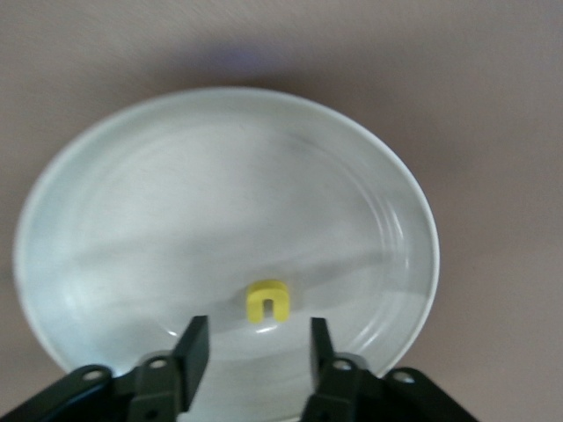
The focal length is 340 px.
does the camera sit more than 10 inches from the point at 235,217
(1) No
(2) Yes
1
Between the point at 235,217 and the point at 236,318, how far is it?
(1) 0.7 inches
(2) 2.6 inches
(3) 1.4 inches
2
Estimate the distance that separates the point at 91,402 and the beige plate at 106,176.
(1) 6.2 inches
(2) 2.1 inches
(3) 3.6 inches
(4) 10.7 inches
3
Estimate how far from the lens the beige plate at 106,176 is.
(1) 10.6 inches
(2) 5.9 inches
2
